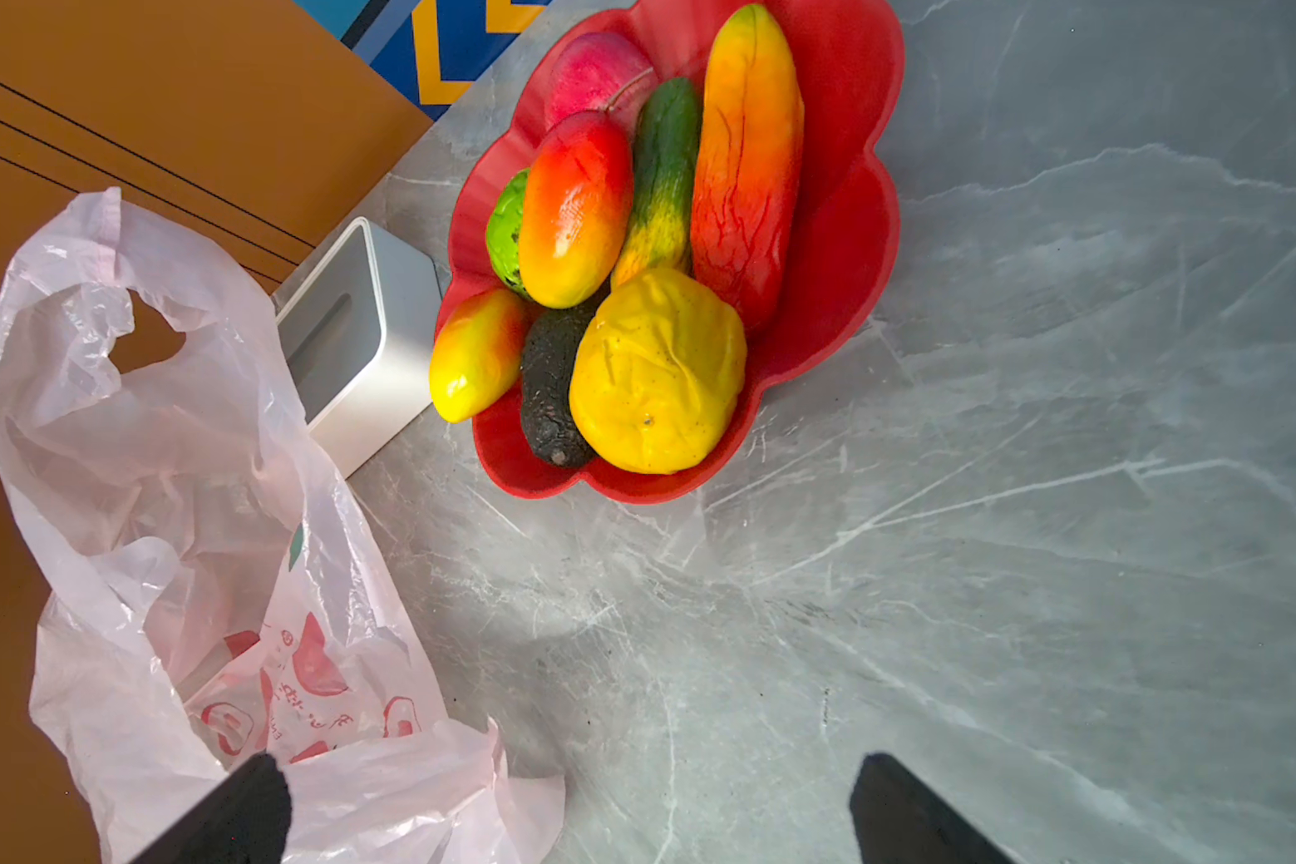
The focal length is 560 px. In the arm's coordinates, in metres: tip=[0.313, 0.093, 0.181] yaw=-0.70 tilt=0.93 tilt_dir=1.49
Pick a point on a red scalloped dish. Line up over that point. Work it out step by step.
Red scalloped dish: at (837, 19)
Where the gripper would land: (831, 683)
Offset right in the picture ≈ 0.041 m
Offset up in the picture ≈ 0.238 m
Picture right, in the arm's axes = (cos(yaw), sin(yaw)) = (cos(-0.70), sin(-0.70)) = (0.765, -0.644)
Picture up, in the arm's axes = (-sin(yaw), cos(yaw)) = (0.644, 0.765)
Move = offset right * picture right + offset up * picture up = 0.041 * (0.765, -0.644) + 0.238 * (0.644, 0.765) = (0.185, 0.156) m
New position = tip + move = (0.313, 0.093) + (0.185, 0.156) = (0.498, 0.249) m
Distance to move = sqrt(0.185^2 + 0.156^2) = 0.242 m
Lined up before the move (within 0.02 m)? 0.242 >= 0.02, so no
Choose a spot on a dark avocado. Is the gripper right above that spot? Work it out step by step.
Dark avocado: at (554, 338)
Where the gripper would land: (831, 683)
Offset right in the picture ≈ -0.097 m
Offset up in the picture ≈ 0.149 m
Picture right, in the arm's axes = (cos(yaw), sin(yaw)) = (cos(-0.70), sin(-0.70)) = (0.765, -0.644)
Picture up, in the arm's axes = (-sin(yaw), cos(yaw)) = (0.644, 0.765)
Move = offset right * picture right + offset up * picture up = -0.097 * (0.765, -0.644) + 0.149 * (0.644, 0.765) = (0.022, 0.176) m
New position = tip + move = (0.313, 0.093) + (0.022, 0.176) = (0.335, 0.269) m
Distance to move = sqrt(0.022^2 + 0.176^2) = 0.177 m
Lined up (within 0.02 m)? 0.177 >= 0.02, so no
